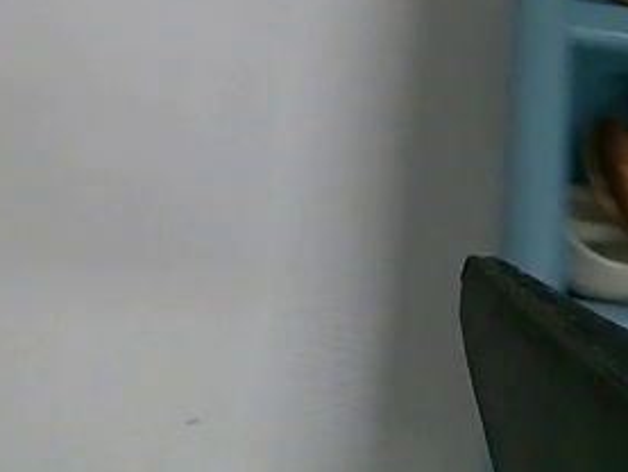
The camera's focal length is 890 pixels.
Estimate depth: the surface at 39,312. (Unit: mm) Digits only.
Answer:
350
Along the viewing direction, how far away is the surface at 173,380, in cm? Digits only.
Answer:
34.7
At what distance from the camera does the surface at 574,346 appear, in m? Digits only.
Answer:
0.104
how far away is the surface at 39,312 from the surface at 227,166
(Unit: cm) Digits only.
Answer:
9.7
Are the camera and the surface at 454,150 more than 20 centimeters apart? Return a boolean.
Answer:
True
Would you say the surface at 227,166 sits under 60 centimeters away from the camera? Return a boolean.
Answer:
True
